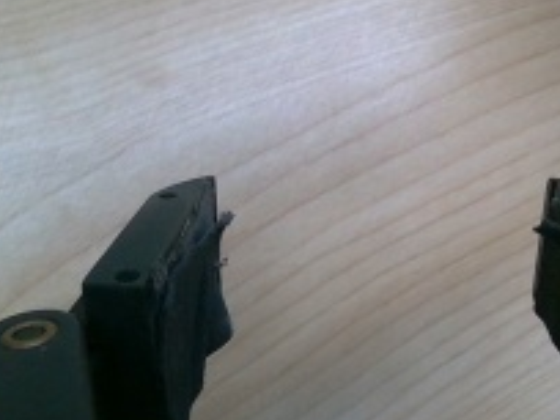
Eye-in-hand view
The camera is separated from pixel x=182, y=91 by 13.7 centimetres.
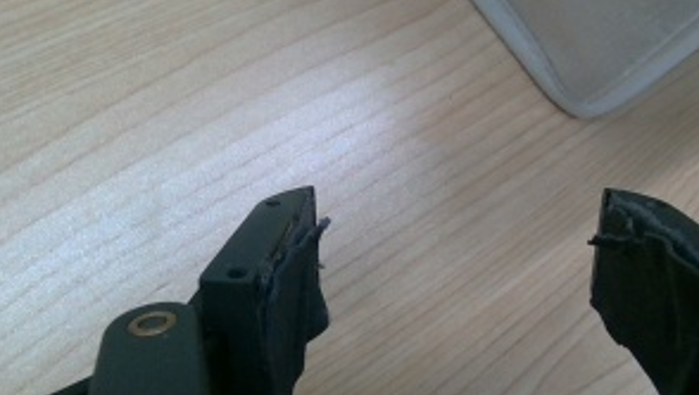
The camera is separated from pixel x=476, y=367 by 13.1 centimetres.
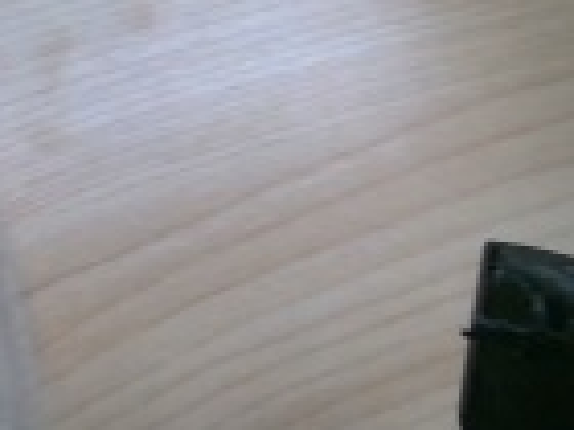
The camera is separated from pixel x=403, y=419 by 19.2 centimetres.
